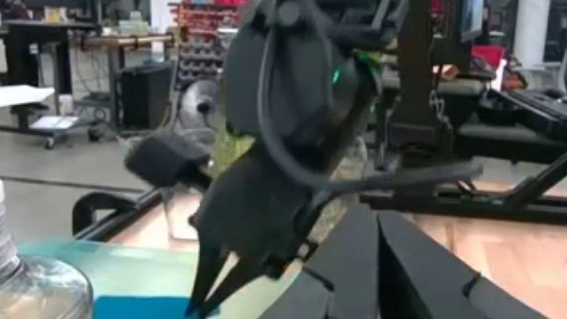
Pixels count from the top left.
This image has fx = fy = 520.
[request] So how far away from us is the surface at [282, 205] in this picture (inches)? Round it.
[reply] 12
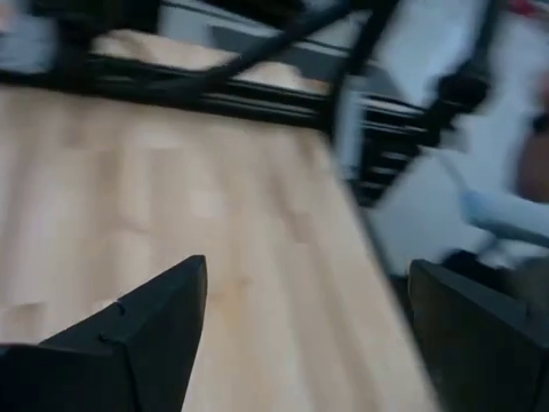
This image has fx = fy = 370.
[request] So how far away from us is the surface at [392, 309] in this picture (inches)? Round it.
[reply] 17
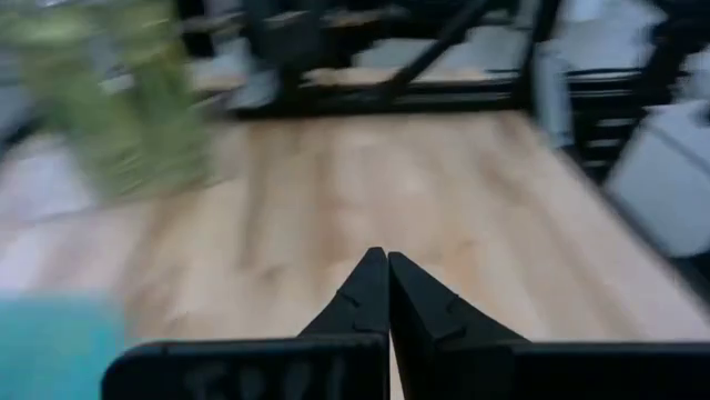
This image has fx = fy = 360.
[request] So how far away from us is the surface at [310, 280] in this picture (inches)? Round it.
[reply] 13
